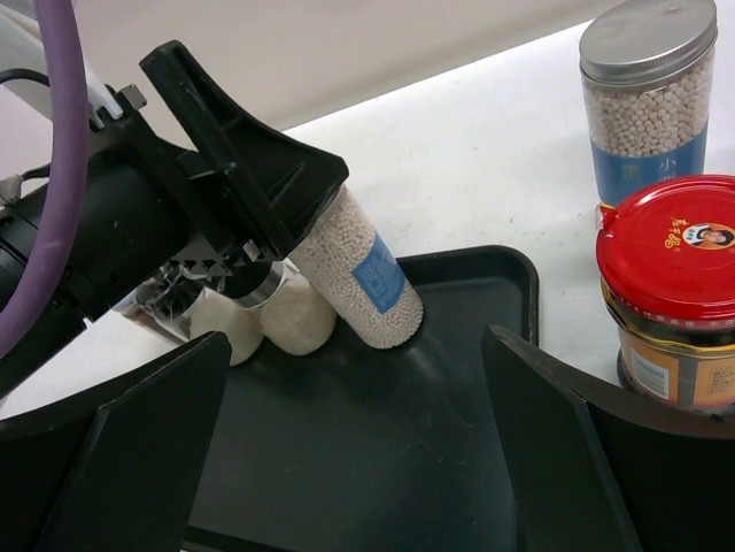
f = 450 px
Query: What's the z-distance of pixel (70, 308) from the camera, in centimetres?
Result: 17 cm
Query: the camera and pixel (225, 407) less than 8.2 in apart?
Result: no
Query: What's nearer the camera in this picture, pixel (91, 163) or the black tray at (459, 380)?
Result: pixel (91, 163)
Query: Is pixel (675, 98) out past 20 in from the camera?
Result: no
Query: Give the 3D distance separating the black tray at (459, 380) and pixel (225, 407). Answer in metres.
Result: 0.22 m
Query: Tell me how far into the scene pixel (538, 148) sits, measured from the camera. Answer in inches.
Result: 16 in
